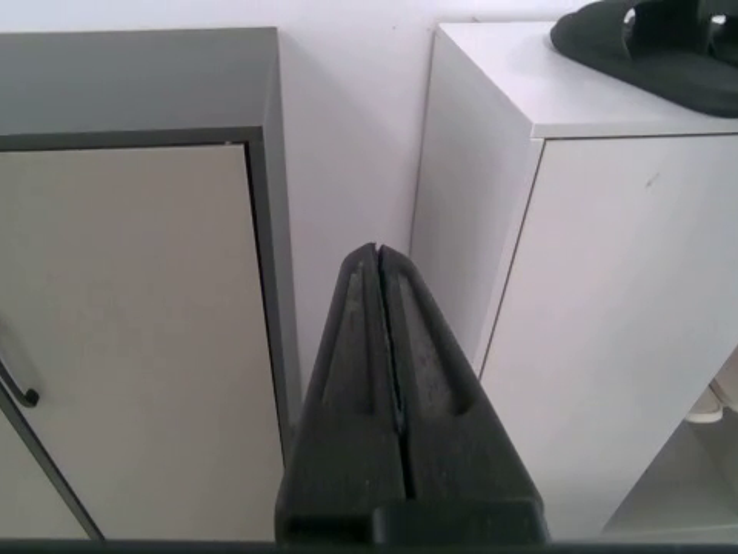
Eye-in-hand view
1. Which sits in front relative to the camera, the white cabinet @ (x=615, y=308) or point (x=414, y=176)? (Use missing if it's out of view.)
The white cabinet @ (x=615, y=308)
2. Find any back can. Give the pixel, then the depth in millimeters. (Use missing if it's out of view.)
missing
